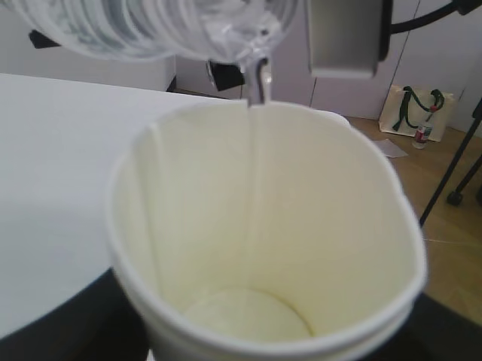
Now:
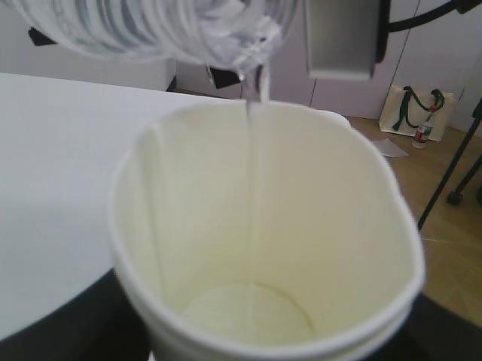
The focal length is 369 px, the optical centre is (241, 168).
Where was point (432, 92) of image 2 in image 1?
[432, 93]
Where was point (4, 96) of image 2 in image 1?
[3, 97]
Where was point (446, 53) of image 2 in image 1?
[445, 53]
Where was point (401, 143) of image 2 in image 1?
[401, 143]
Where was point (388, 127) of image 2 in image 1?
[388, 127]
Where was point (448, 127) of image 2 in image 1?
[448, 127]
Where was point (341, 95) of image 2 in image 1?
[341, 95]
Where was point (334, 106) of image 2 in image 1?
[334, 106]
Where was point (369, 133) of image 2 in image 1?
[369, 133]
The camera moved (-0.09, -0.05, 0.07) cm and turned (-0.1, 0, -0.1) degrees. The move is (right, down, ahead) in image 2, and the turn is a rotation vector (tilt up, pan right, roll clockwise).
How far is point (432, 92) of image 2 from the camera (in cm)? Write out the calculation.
Same point in image 1: (432, 93)
Lens distortion: small
With the camera's turn undone = (432, 93) rotated by (0.1, 0, 0.1) degrees = (432, 93)
Shift in y = 93 - 92 = 1 px, too small to triangulate
Depth ≈ 197.5 cm
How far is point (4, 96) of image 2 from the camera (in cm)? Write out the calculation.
Same point in image 1: (3, 97)
Lens distortion: small
With the camera's turn undone = (3, 97) rotated by (0.1, 0, 0.1) degrees = (3, 96)
Shift in x = 3 - 4 = -1 px, too small to triangulate
Depth ≈ 43.8 cm
